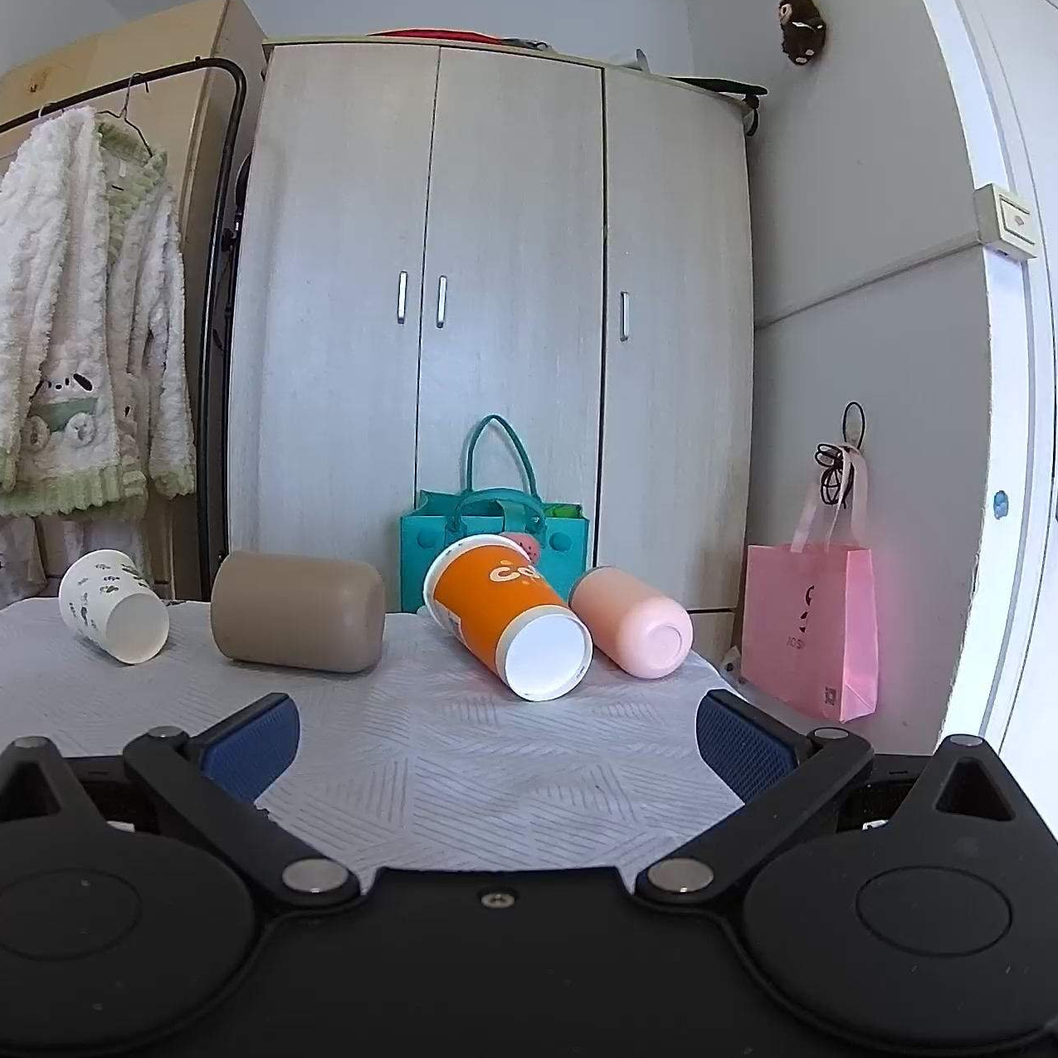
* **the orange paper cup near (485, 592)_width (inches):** 2.6
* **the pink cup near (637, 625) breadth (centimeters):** 5.5
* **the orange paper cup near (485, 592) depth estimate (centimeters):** 40.9
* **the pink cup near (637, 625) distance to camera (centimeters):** 40.2
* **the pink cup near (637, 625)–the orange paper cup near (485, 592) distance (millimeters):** 103
